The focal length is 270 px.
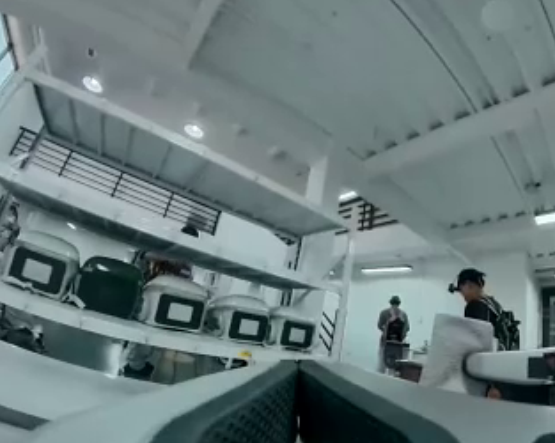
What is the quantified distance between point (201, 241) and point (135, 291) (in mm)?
409

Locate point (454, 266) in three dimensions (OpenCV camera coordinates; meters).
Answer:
(3.169, 0.802, 4.191)

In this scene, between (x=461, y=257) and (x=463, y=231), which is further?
(x=461, y=257)

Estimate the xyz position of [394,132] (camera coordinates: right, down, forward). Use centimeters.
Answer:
(105.1, -82.0, 223.3)

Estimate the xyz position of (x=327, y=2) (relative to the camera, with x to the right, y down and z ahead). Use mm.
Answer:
(284, -1327, 1343)

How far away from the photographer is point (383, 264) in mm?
5025

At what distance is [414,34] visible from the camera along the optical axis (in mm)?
1367

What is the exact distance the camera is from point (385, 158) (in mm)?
2467

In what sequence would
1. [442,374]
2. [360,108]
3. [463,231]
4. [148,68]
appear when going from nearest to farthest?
[442,374], [148,68], [360,108], [463,231]

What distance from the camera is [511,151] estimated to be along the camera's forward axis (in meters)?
1.921

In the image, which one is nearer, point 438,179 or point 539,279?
point 438,179

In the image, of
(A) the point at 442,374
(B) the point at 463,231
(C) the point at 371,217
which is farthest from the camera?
(C) the point at 371,217

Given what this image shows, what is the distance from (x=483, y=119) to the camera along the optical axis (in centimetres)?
165.0

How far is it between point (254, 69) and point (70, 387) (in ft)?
7.679

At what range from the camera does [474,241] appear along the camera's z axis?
3.455m

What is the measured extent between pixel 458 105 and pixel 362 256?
3.476 metres

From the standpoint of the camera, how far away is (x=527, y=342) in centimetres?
292.1

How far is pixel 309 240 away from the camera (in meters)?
2.173

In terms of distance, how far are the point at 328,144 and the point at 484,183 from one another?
70.25 inches

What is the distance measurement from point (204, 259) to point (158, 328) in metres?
0.542

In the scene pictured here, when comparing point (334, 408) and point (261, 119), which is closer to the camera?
point (334, 408)

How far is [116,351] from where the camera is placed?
3.003 meters

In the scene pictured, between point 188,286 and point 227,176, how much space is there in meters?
0.615
